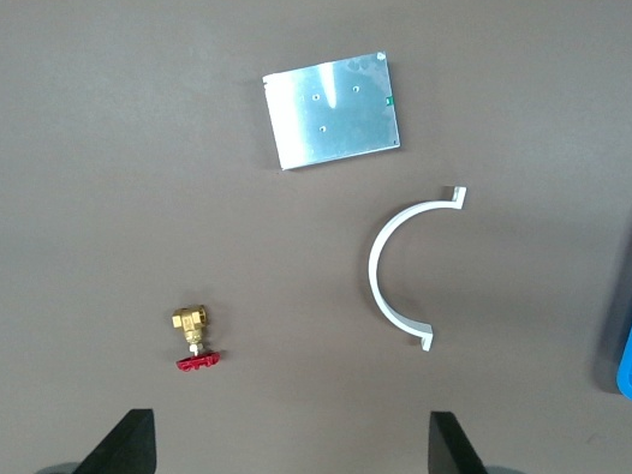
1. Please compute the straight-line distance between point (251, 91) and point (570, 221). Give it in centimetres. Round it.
40 cm
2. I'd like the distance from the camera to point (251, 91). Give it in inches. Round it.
21 in
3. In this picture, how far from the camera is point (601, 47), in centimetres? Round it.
52 cm
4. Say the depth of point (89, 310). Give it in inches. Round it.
23 in
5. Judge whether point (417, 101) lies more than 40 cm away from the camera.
Yes
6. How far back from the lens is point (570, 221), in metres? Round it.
0.55 m
